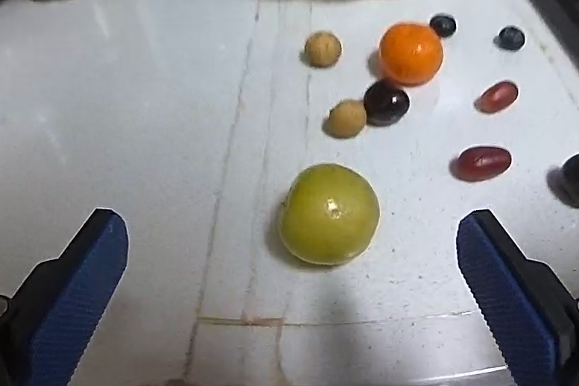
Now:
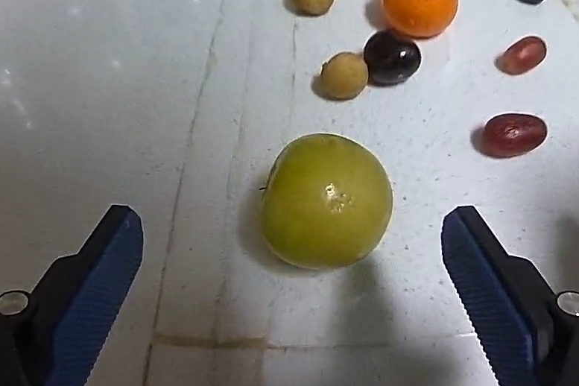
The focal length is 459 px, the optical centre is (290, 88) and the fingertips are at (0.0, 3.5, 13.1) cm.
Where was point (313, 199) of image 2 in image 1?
[319, 211]
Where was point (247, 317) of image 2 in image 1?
[269, 303]
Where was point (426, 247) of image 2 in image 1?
[409, 251]
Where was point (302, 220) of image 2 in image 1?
[311, 228]
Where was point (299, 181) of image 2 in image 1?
[308, 198]
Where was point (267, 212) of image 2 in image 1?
[286, 224]
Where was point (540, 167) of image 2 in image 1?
[506, 188]
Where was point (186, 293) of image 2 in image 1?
[223, 286]
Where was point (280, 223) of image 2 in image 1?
[295, 231]
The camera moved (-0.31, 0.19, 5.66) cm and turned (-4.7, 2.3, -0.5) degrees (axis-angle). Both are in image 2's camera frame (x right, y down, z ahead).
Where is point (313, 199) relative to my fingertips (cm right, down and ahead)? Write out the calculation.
In image 1: (319, 211)
Lens distortion: too large to triangulate
Depth by eye ≈ 13.9 cm
Right of the camera = (x − centre x) × depth ÷ focal length = (313 − 290) × 13.9 ÷ 459 = 0.7 cm
Down from the camera = (y − centre y) × depth ÷ focal length = (199 − 88) × 13.9 ÷ 459 = 3.4 cm
From the fingertips = (right, down, depth) − fingertips = (0.7, 3.4, 13.9) − (0.0, 3.5, 13.1) = (0.7, -0.1, 0.8) cm
Between the fingers? maybe
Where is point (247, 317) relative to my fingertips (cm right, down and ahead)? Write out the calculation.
In image 1: (269, 303)
Lens distortion: noticeable, but triangulation still works here
With the camera's turn undone = (269, 303) rotated by (4.7, -2.3, 0.5) degrees = (250, 259)
Parallax in y = 259 − 317 = -58 px
Pixels from centre = 259 − 88 = 171 px
Depth = (focal length × move down − pixels from centre × move ahead) ÷ parallax = (459 × 0.19 − 171 × 5.66) ÷ (-58) = (87.21 − 967.86) ÷ (-58) = -880.65 ÷ (-58) = 15.2 cm
Right of the camera ≈ -1.6 cm
Down from the camera ≈ 8.4 cm
From the fingertips = (right, down, depth) − fingertips = (-1.6, 8.4, 15.2) − (0.0, 3.5, 13.1) = (-1.6, 4.9, 2.1) cm
Between the fingers? no
